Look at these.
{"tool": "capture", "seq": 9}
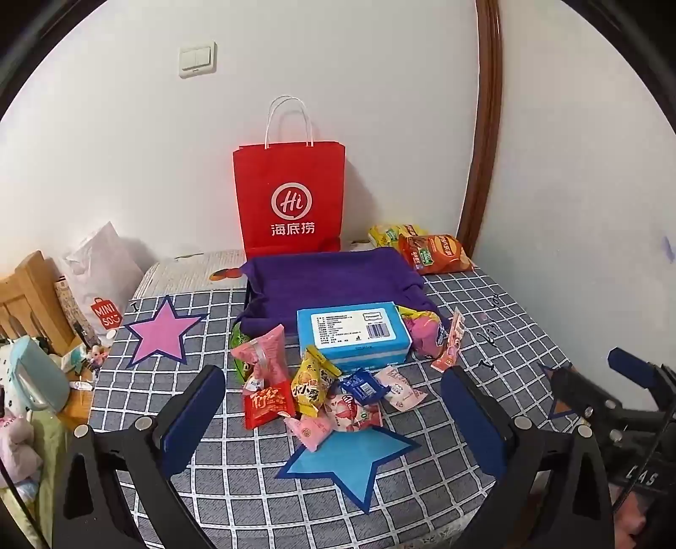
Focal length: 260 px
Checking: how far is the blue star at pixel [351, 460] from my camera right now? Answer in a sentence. Its depth is about 261 millimeters.
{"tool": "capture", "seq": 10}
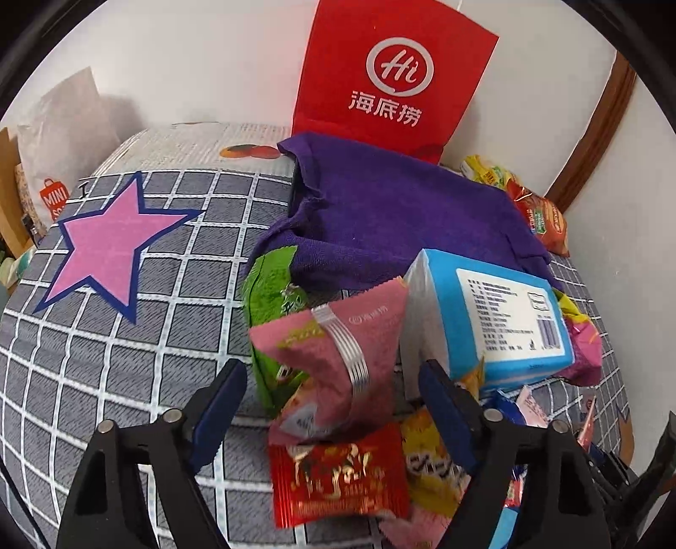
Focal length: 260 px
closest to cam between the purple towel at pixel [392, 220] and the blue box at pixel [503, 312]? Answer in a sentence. The blue box is closer to the camera.
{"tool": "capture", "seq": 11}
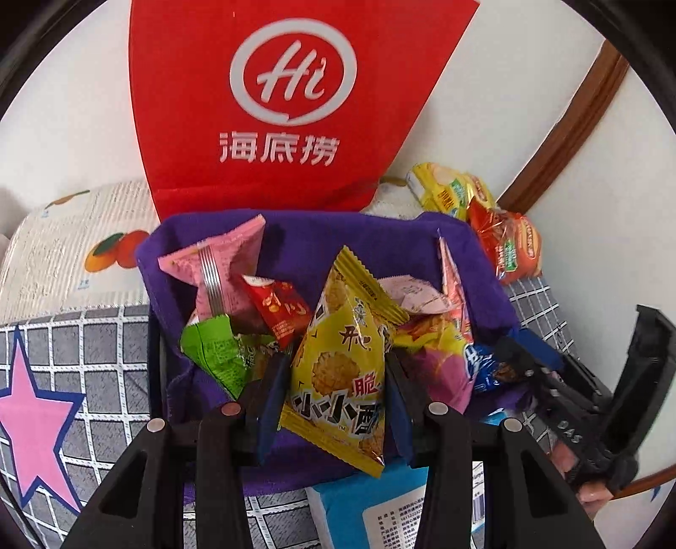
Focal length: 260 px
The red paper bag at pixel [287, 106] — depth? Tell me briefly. Approximately 146 millimeters.
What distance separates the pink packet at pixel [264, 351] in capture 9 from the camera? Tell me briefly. Approximately 324 millimeters.
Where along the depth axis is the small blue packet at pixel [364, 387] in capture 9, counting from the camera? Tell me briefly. Roughly 326 millimeters from the viewpoint.
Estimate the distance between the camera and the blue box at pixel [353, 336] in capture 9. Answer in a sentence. The blue box at pixel [353, 336] in capture 9 sits about 358 millimeters away.
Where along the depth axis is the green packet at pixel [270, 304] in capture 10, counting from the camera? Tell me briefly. Around 124 millimeters.
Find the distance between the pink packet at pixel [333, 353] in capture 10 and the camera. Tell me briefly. Roughly 102 millimeters from the viewpoint.
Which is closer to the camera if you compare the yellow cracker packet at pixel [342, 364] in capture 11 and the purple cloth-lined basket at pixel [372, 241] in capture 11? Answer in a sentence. The nearer one is the yellow cracker packet.
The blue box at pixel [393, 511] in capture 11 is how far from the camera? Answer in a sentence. It's roughly 105 millimeters from the lens.
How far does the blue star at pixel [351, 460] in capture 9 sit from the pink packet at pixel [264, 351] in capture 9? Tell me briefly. Somewhere around 177 millimeters.
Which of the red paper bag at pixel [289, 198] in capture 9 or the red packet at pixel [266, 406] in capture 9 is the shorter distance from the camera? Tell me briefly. Going with the red packet.
